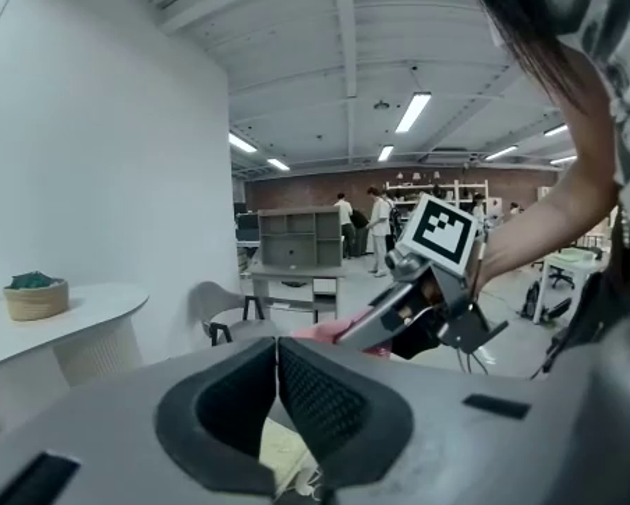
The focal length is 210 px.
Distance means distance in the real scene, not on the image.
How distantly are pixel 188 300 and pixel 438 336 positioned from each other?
5.059 ft

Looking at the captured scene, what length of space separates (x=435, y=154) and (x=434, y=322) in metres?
5.566

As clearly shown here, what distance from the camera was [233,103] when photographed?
7.482ft

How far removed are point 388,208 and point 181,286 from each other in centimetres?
355.7

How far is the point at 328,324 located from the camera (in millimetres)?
227

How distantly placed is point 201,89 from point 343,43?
1283 millimetres

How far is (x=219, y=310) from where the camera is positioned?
1469 millimetres

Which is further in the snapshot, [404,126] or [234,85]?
[404,126]

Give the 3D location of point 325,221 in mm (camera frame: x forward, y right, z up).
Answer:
(2102, 109, 312)

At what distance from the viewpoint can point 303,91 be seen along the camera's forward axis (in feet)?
7.279

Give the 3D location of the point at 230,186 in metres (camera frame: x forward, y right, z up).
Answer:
(1.879, -0.818, 0.653)

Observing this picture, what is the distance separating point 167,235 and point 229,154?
1.126 meters

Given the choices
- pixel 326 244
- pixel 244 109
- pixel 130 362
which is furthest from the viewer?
pixel 244 109

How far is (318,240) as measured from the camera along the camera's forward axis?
2.157 meters

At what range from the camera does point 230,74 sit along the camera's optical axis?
169.2 cm

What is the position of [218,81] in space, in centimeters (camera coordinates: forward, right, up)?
(149.7, -87.4, 166.3)

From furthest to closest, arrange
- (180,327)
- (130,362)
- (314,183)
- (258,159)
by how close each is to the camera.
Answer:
(314,183) > (258,159) > (180,327) > (130,362)

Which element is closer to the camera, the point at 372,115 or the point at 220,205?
the point at 220,205

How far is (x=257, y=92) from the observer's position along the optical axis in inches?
82.34

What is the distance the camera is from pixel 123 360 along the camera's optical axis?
1.470 feet

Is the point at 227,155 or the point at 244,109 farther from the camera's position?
the point at 244,109

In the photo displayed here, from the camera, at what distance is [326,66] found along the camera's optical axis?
179.1cm

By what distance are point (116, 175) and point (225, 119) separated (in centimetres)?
135.5
